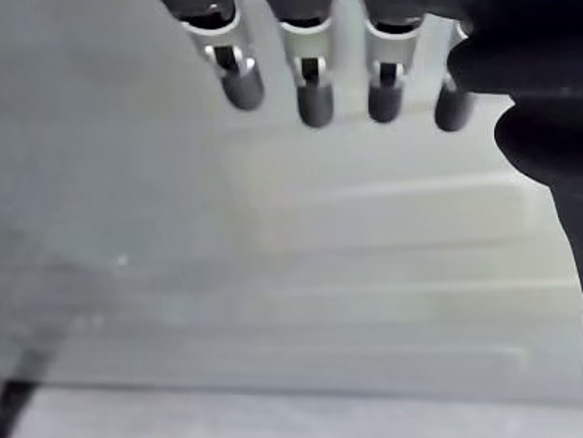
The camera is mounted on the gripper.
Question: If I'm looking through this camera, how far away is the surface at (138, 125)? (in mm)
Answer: About 185 millimetres.

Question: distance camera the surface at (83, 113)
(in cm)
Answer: About 18.7 centimetres.

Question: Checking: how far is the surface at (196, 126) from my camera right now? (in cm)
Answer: About 18.0 centimetres.

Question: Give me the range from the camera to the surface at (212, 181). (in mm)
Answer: About 205 millimetres.

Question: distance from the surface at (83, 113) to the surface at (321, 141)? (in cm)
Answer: About 9.4 centimetres.

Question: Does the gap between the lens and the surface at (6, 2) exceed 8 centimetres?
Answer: Yes.

